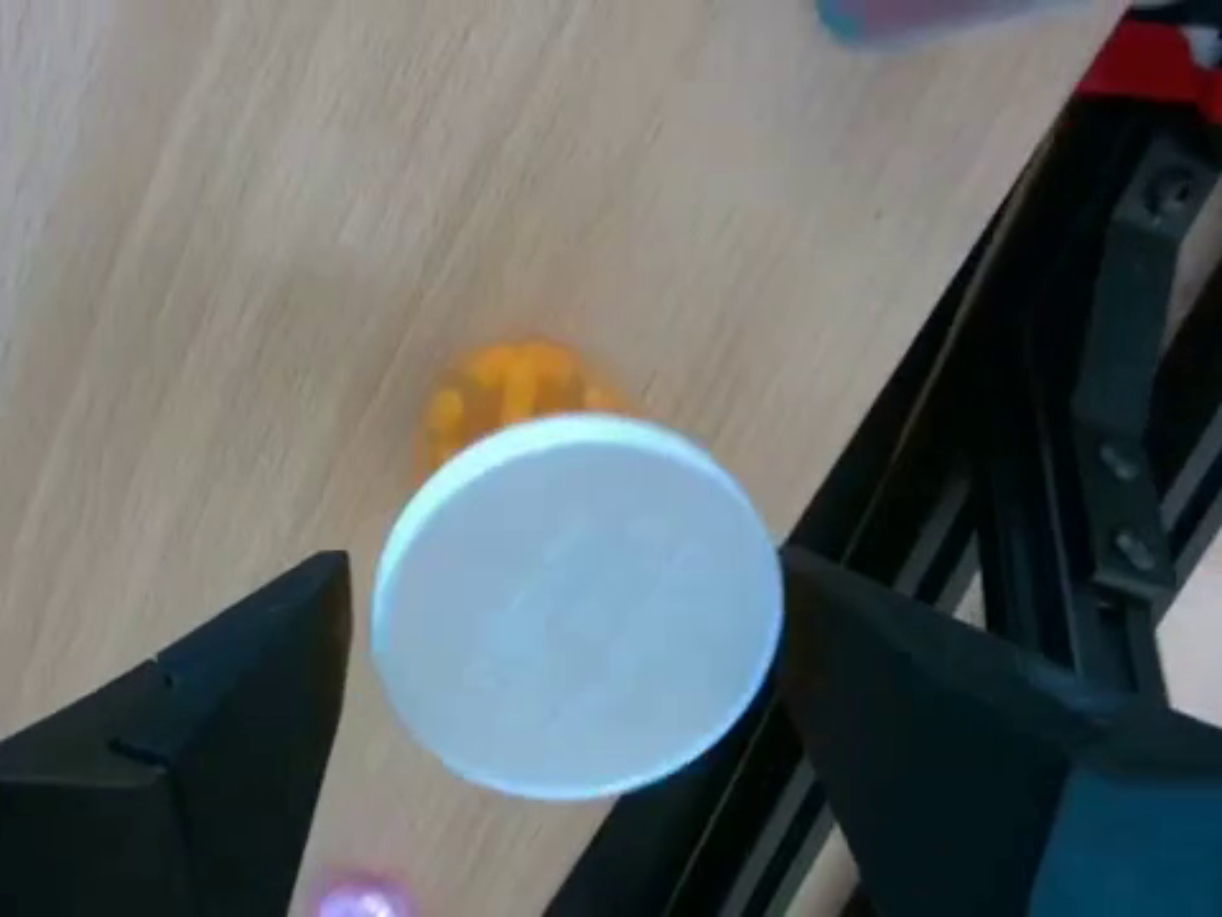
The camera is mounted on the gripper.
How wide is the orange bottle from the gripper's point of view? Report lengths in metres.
0.045 m
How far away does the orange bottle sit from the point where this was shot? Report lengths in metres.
0.089 m
